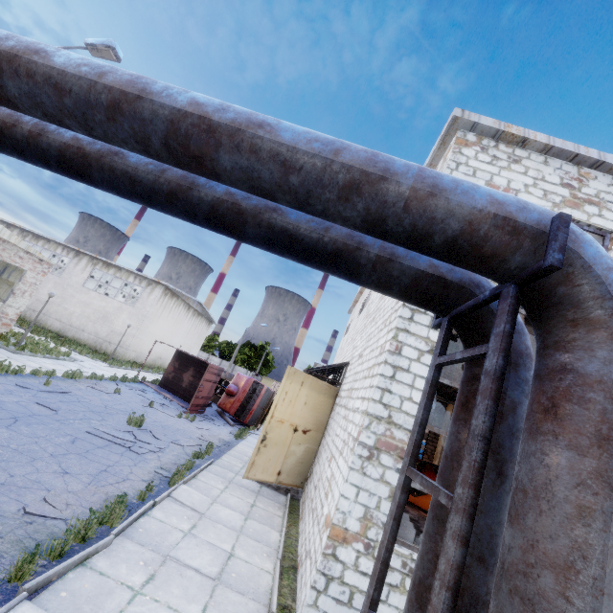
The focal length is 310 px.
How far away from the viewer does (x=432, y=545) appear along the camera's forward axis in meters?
2.51

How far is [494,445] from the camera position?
8.40ft

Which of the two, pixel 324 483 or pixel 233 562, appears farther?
pixel 324 483

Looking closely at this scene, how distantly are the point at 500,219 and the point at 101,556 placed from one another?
281 inches

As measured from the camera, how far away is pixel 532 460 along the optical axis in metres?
1.82

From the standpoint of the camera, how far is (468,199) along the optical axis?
79.4 inches

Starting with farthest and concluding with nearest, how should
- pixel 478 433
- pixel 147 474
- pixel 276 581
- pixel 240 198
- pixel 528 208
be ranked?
pixel 147 474, pixel 276 581, pixel 240 198, pixel 528 208, pixel 478 433

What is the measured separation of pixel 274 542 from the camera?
7.59 metres

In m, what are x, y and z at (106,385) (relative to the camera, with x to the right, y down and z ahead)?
(-10.95, 4.33, 16.81)

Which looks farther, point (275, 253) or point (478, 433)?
point (275, 253)

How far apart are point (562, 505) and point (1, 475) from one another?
28.5ft

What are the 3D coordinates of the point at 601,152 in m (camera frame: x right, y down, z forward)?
(7.07, -3.68, 7.33)

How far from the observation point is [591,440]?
166 centimetres

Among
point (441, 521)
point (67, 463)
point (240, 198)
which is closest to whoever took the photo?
point (441, 521)

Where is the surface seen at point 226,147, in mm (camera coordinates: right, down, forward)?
(-573, -1142, 2195)

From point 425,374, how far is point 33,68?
662 cm

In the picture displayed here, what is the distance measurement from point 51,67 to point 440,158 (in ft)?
29.5

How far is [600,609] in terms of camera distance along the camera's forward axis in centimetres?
142

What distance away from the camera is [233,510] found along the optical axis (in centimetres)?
835

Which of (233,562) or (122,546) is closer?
(122,546)

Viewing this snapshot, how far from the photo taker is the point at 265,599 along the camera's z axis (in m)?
5.52

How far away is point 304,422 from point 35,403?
9.01m

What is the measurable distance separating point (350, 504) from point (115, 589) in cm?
374
